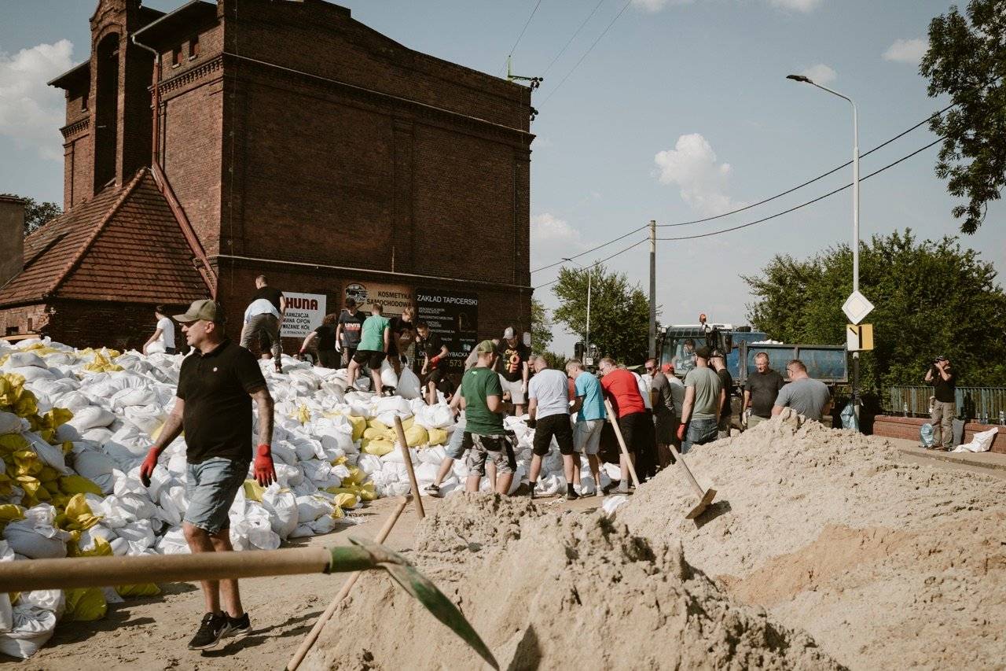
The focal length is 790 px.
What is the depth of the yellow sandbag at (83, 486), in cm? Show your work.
Opposite edges: (59, 487), (101, 488)
Physical size ≈ 32.9 cm
Size in pixels = √((101 − 59)² + (488 − 487)²) = 42 px
Depth = focal length × physical size ÷ size in pixels = 790 × 32.9 ÷ 42 = 618.8 cm
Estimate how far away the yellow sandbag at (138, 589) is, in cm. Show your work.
Opposite edges: (116, 592), (161, 589)
Physical size ≈ 32.5 cm
Size in pixels = √((161 − 116)² + (592 − 589)²) = 45 px
Depth = focal length × physical size ÷ size in pixels = 790 × 32.5 ÷ 45 = 570.6 cm
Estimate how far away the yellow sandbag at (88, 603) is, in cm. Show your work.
Opposite edges: (65, 605), (107, 605)
Physical size ≈ 27.8 cm
Size in pixels = 107 − 65 = 42 px
Depth = focal length × physical size ÷ size in pixels = 790 × 27.8 ÷ 42 = 522.9 cm
